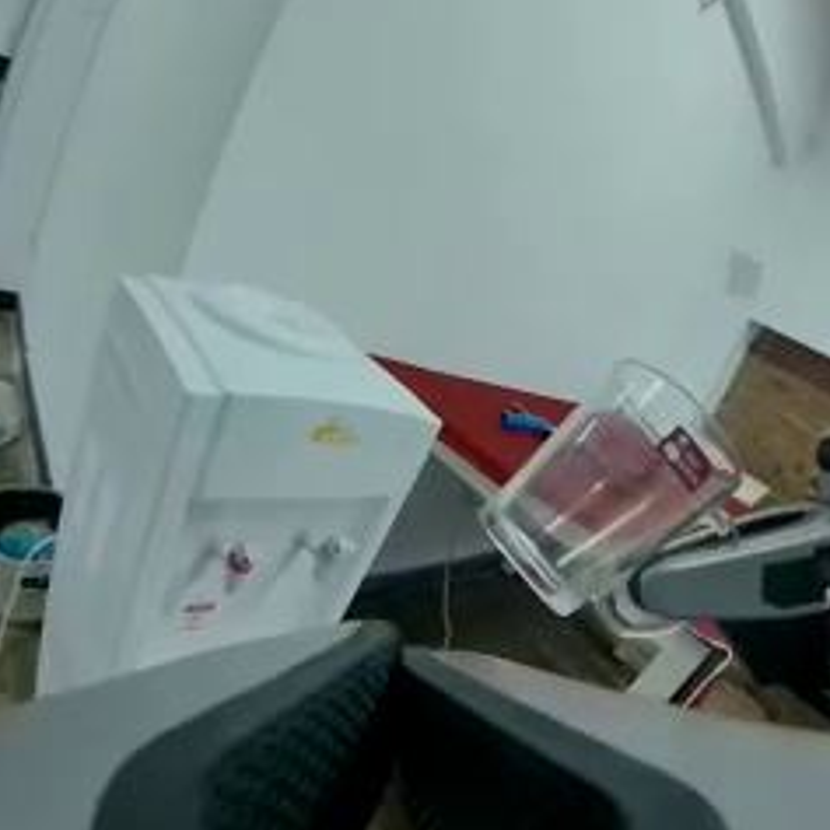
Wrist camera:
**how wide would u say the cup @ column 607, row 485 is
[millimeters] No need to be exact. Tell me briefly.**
About 69 mm across.

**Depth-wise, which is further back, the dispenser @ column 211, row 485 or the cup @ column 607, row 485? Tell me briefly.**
I think the dispenser.

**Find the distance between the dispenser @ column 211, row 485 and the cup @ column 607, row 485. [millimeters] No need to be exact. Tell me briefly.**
I'd say 314 mm.

